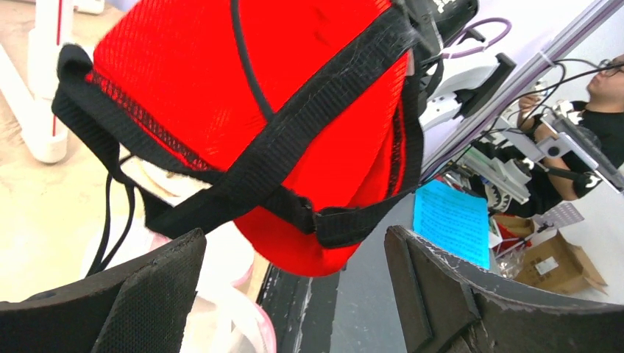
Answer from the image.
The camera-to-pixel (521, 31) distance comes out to 25 inches.
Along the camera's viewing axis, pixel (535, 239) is 92 inches out.
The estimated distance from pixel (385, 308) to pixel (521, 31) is 24 inches.
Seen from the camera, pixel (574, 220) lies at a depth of 91 inches.
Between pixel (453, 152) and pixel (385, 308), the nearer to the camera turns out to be pixel (385, 308).
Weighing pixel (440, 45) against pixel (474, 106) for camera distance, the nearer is pixel (440, 45).
